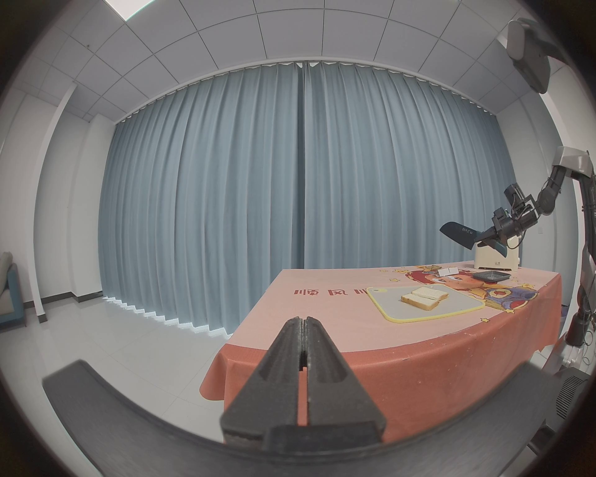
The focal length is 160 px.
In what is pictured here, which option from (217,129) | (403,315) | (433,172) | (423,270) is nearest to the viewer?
(403,315)

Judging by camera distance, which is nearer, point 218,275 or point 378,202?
point 378,202

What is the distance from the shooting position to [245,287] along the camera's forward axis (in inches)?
50.36

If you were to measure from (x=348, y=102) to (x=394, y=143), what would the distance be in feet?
1.883

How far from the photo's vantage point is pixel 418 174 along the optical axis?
1.148m

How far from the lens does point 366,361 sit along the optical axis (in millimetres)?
156

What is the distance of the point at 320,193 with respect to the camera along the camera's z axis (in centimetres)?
123.4

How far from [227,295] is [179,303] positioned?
562 millimetres

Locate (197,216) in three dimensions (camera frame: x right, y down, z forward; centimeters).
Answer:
(-89.7, -19.0, 128.9)

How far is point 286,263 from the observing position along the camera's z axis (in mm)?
1223

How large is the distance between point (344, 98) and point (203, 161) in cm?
146.0

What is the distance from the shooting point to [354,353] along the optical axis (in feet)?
0.566

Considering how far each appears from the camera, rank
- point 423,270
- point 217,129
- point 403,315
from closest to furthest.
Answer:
point 403,315 < point 423,270 < point 217,129

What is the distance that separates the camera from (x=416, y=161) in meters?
1.156

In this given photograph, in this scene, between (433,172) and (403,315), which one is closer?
(403,315)

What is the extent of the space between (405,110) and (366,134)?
0.609m

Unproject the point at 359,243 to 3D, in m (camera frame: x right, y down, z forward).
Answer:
(0.480, 0.042, 1.208)

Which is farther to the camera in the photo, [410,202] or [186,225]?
[186,225]

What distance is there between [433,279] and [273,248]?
40.69 inches

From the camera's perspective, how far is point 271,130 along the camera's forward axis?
1.226 meters

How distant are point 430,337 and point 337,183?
1.204 meters

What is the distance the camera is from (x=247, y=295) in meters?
1.279

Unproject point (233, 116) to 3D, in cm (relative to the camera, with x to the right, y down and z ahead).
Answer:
(-61.5, -115.1, 124.0)
